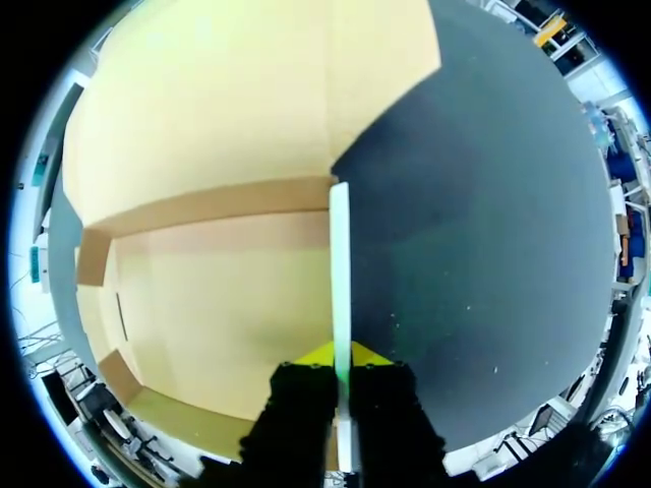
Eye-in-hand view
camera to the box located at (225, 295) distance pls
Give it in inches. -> ~4.1 in
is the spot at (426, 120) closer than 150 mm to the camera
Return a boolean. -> True
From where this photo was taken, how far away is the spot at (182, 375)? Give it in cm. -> ~10.6 cm
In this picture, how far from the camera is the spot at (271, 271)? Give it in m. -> ~0.103 m
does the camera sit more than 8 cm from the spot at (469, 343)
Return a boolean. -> True
